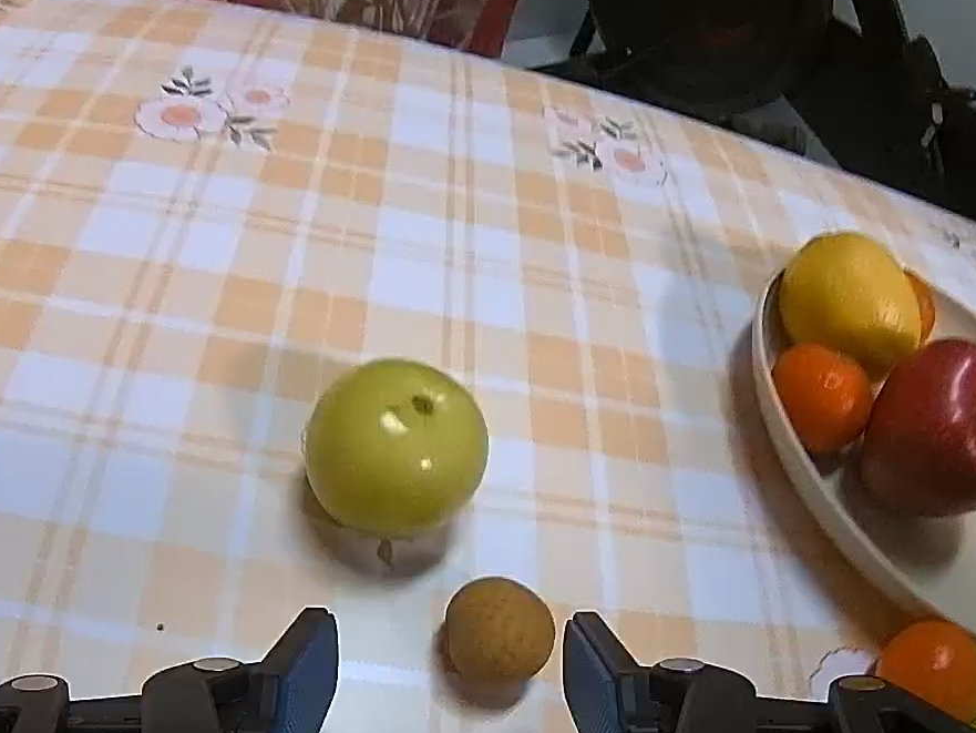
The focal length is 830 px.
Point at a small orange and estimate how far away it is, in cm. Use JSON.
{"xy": [825, 389], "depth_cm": 26.5}
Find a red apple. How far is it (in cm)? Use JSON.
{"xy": [942, 449], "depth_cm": 23.9}
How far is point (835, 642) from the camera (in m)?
0.242
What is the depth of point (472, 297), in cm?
29.6
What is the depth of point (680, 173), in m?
0.396
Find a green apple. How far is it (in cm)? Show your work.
Pixel: (394, 435)
Opposite edges: (311, 418), (481, 479)
Apparent size = sqrt((481 - 311)^2 + (479 - 418)^2) = 181 px
Real size: about 4.6 cm
Depth = focal length * real size / apparent size = 830 * 4.6 / 181 = 21.1 cm
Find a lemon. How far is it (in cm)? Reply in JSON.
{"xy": [843, 289], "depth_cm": 28.1}
